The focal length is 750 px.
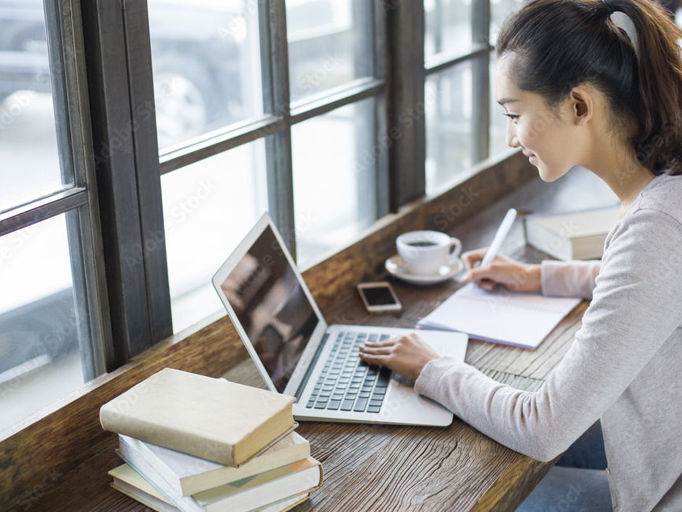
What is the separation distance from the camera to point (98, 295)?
114 centimetres

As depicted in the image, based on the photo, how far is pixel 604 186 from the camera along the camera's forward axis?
7.72 ft

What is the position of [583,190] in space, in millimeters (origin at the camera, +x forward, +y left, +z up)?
(2326, -756, 203)

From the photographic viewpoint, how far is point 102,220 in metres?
1.13

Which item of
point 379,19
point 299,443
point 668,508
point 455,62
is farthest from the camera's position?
point 455,62

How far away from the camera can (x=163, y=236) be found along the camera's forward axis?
3.97ft

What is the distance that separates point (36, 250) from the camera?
3.44ft

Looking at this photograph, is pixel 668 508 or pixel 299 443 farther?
pixel 668 508

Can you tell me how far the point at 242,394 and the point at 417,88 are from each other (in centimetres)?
109

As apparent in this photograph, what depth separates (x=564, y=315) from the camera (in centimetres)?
150

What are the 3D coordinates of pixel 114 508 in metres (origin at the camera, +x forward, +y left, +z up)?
(0.99, 0.30, -0.34)

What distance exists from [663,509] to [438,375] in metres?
0.39

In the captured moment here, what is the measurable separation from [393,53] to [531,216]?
552mm

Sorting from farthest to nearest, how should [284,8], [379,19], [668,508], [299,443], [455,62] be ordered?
[455,62]
[379,19]
[284,8]
[668,508]
[299,443]

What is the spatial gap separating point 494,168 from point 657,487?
1276 mm

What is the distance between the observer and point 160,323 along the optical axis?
1.24 meters

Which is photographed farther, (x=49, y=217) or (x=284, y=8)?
(x=284, y=8)

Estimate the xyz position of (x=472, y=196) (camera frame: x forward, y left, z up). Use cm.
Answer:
(212, -37, 17)

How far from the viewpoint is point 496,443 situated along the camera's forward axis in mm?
1112

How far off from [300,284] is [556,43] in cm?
61

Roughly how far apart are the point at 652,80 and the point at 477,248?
0.85 metres

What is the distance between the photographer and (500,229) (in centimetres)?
167
